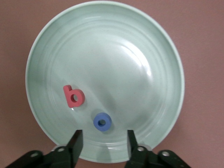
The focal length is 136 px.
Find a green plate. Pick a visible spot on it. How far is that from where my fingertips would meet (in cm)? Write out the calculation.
Where the fingertips would meet: pixel (104, 136), depth ≈ 16.4 cm
Green plate: pixel (139, 52), depth ≈ 16.7 cm
Forward = object depth - fingertip depth = 16.7 - 16.4 = 0.3 cm
Right of the fingertips ≈ 4.3 cm
Down from the fingertips ≈ -10.3 cm
Distance = √(forward² + right² + down²) = √(0.3² + 4.3² + (-10.3)²) = 11.2 cm
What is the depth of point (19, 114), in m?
0.218
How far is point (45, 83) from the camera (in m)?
0.188
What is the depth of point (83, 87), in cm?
18.8
